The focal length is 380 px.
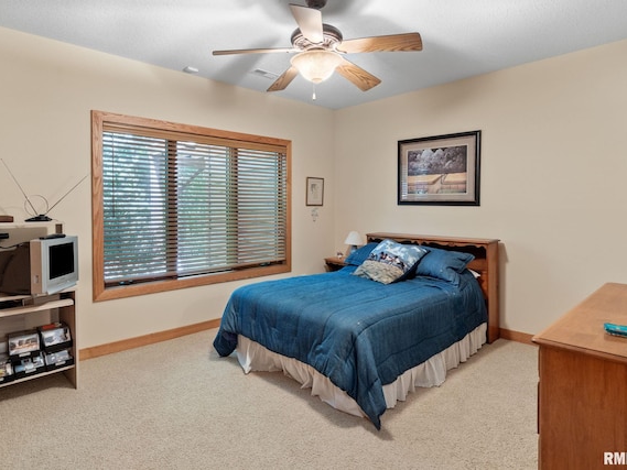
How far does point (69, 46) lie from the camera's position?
2985 mm

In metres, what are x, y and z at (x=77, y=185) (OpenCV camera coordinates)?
(-1.95, -0.41, 3.08)

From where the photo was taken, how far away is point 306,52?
7.90 feet

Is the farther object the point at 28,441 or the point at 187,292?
the point at 187,292

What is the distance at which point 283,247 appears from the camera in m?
4.65

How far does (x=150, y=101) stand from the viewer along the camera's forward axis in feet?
11.3

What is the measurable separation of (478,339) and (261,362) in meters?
1.91

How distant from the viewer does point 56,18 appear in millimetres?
2583

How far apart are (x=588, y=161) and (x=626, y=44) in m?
0.90

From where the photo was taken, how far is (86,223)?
10.3ft

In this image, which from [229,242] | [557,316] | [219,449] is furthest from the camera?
[229,242]

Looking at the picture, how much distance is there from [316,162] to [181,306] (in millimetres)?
2450

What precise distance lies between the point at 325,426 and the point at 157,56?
3.18 metres

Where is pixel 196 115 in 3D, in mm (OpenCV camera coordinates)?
(-1168, -1199, 3767)

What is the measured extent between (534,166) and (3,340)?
4.55 meters

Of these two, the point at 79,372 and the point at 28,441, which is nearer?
the point at 28,441

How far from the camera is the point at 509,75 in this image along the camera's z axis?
3.58m

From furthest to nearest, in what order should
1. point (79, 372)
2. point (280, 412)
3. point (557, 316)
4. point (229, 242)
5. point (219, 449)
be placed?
point (229, 242)
point (557, 316)
point (79, 372)
point (280, 412)
point (219, 449)

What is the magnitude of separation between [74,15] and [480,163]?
3.61 metres

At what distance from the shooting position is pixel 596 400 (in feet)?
4.21

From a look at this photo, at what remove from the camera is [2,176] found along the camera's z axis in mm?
2729

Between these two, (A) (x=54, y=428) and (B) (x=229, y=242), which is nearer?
(A) (x=54, y=428)

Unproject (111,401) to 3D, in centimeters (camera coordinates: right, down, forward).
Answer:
(-133, 110, 247)
